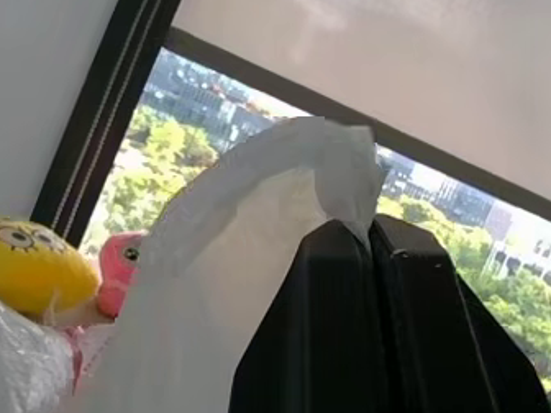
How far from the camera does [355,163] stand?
0.112 metres

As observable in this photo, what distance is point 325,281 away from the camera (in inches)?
2.91

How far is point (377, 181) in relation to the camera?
4.34 inches

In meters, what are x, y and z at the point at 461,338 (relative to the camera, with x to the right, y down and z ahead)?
(0.019, 0.014, 0.067)

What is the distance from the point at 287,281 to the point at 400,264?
0.014m

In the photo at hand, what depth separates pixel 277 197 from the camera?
4.86 inches

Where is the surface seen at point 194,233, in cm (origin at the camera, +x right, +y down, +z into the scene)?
(-1.7, 0.6, 13.3)

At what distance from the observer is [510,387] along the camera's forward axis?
64mm

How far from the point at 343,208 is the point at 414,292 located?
1.40 inches

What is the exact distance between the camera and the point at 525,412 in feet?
0.204

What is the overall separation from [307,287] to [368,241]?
2.5 cm

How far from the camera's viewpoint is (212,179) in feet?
0.437

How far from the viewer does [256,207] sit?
0.413ft

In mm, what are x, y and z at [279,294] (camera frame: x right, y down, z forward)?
(0, 10, 75)

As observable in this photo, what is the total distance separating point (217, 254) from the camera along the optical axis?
0.130 m

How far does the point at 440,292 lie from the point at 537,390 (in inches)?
0.57
